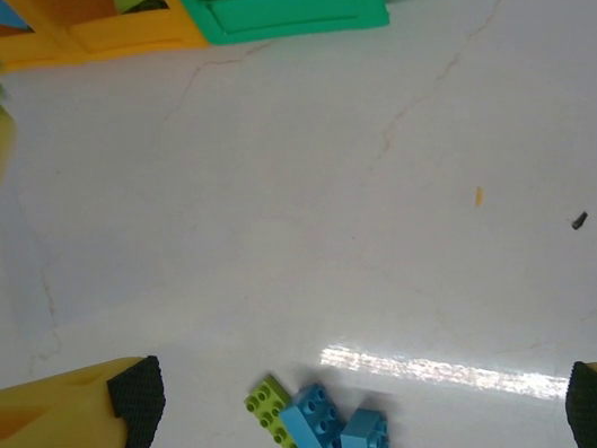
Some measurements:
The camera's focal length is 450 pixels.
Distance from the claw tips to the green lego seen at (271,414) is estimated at 11.3in.
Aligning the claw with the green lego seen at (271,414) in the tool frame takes 2.8in to the left and 8.6in down.
